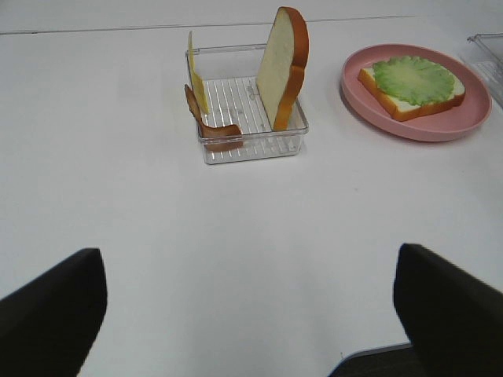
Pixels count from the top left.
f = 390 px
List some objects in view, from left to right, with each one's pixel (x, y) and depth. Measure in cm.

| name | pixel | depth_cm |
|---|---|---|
| yellow cheese slice | [199, 91] | 53.8 |
| white bread slice | [280, 78] | 48.9 |
| white bread slice | [399, 110] | 52.4 |
| pink plate | [457, 122] | 54.6 |

